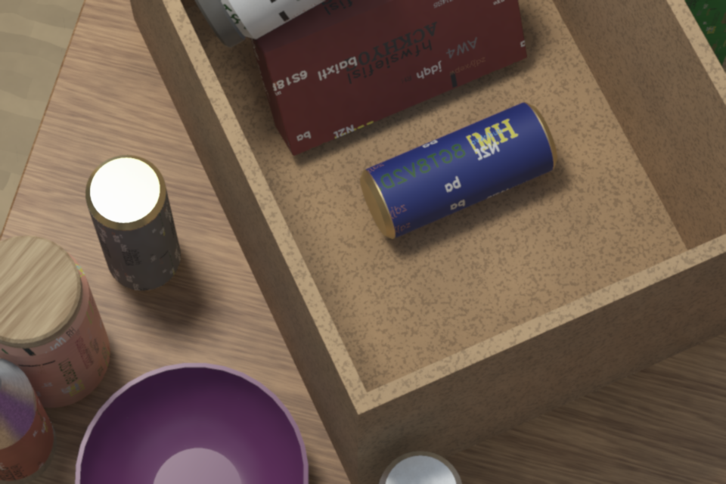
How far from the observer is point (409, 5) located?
1.449 m

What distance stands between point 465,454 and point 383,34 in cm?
29.8

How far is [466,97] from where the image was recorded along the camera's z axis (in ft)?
5.024

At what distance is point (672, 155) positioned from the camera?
1436 millimetres

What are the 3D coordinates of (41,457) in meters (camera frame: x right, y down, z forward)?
(-0.217, 0.146, 1.412)

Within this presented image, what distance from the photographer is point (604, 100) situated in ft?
5.023

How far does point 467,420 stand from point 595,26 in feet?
1.016

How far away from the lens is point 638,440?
4.749ft

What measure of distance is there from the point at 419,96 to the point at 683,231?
0.697ft

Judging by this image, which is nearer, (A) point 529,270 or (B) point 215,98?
(B) point 215,98

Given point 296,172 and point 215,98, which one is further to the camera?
point 296,172

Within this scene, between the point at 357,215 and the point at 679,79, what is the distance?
10.58 inches

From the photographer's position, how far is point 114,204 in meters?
1.361

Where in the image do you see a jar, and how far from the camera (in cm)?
(50, 321), 131.7 cm

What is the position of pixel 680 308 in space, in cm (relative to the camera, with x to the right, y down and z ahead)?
(20.5, 4.3, 134.6)

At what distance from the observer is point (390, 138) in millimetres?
1520

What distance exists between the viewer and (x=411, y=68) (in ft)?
4.882

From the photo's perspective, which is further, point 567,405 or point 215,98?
point 567,405
